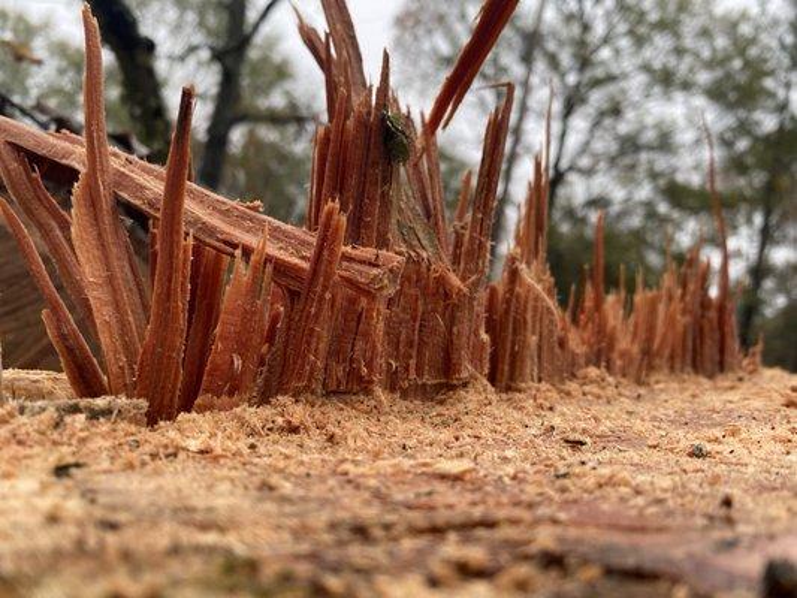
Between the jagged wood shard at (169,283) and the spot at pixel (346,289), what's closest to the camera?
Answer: The jagged wood shard at (169,283).
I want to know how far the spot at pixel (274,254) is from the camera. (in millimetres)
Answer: Approx. 496 mm.
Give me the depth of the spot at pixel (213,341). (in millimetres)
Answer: Approx. 490 mm.
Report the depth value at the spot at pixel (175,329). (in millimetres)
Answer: Approx. 451 mm.
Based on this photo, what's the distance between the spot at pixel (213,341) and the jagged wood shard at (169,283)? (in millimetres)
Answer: Approx. 49 mm.
